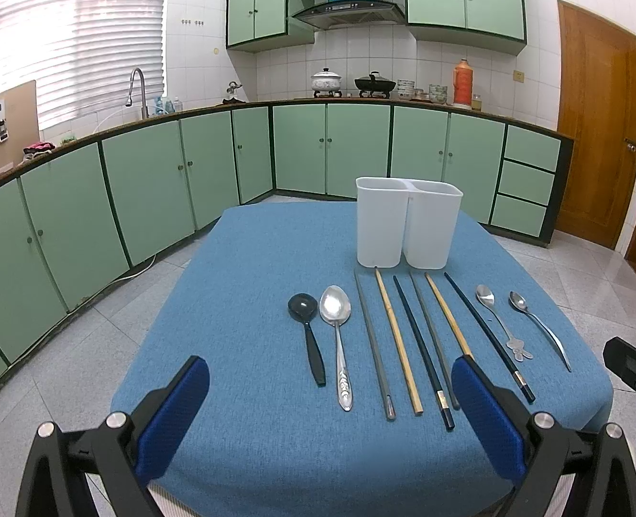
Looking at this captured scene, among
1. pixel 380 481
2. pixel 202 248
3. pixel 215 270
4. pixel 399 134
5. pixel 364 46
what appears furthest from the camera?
pixel 364 46

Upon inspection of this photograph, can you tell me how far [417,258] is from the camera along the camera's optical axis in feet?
1.406

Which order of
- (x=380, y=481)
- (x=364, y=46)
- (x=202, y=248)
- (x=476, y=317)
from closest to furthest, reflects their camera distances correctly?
(x=380, y=481) < (x=476, y=317) < (x=202, y=248) < (x=364, y=46)

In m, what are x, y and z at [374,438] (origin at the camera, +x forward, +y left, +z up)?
(0.209, -0.046, -0.149)

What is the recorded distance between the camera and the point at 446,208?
0.377 m

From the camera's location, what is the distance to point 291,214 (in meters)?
0.628

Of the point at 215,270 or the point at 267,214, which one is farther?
the point at 267,214

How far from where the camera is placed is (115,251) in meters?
1.237

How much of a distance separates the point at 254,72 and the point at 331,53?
0.824m

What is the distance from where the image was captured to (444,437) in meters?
0.201

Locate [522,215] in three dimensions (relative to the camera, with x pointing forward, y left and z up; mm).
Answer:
(1573, -1329, 307)

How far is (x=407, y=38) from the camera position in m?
1.803

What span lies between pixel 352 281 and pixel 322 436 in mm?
230

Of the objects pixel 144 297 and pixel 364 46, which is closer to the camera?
pixel 144 297

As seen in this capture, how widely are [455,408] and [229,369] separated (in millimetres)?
228

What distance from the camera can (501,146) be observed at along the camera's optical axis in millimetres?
1458

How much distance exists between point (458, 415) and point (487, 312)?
0.562 ft

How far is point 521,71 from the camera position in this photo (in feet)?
4.923

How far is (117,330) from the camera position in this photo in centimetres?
102.8

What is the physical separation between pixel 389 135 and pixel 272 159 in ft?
3.173

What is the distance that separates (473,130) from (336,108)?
3.041ft

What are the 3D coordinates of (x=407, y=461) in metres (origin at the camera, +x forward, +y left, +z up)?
(0.187, -0.071, -0.162)

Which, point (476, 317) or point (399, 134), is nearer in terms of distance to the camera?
point (476, 317)
